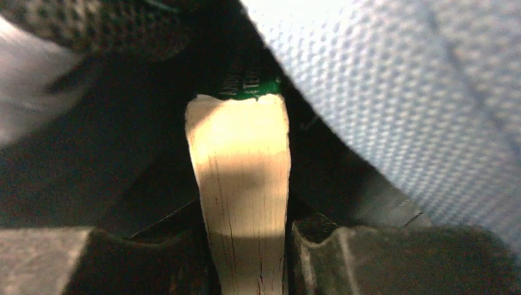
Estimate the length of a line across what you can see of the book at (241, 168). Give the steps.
Real size ≈ 2.7 cm
Endpoints: (194, 171), (289, 166)
Size in the image = √((289 - 194)² + (171 - 166)²) = 95 px
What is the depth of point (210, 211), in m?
0.081
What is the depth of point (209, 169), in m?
0.074
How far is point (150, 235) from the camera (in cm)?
7.3
